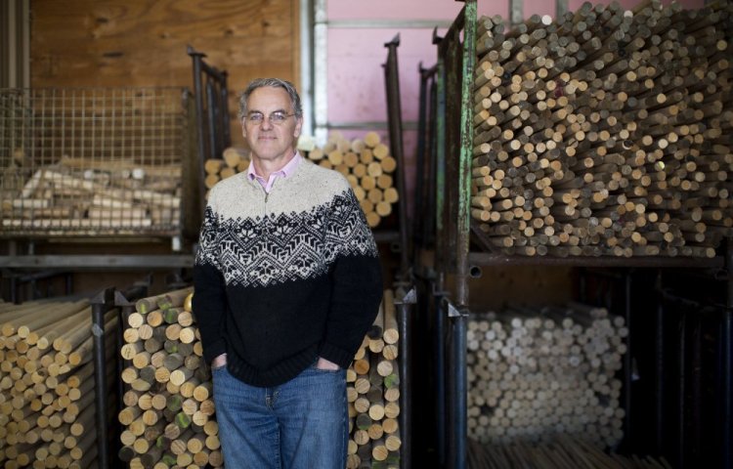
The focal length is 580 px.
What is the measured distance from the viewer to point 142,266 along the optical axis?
13.8 feet

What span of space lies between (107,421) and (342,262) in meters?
1.66

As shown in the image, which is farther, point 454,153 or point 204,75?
point 204,75

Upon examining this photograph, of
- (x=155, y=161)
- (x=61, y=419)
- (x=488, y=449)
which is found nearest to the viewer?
(x=61, y=419)

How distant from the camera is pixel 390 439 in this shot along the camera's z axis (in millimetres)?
2816

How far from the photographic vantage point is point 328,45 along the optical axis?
4.77m

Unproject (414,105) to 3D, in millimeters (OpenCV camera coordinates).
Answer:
(404, -1080, 4848)

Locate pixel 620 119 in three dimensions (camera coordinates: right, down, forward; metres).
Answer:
(1.35, -0.61, 3.10)

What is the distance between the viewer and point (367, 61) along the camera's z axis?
4.79 meters

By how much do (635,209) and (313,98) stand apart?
8.94 ft

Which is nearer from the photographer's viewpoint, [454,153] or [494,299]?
[454,153]

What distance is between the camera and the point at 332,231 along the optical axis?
7.70ft

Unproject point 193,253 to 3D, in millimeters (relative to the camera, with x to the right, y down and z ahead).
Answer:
(-1278, 140, 4281)

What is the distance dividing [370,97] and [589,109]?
7.03ft

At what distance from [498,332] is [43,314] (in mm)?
2844

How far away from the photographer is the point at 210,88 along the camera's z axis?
427 cm

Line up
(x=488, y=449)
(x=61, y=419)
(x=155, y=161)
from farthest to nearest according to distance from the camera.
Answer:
(x=155, y=161)
(x=488, y=449)
(x=61, y=419)

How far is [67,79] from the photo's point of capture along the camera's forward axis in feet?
15.8

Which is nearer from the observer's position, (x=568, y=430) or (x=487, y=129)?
(x=487, y=129)

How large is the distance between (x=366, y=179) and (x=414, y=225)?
0.99 metres

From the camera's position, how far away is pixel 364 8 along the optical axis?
476 cm

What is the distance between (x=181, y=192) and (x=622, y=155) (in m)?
2.85

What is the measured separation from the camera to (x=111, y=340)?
3.42 m
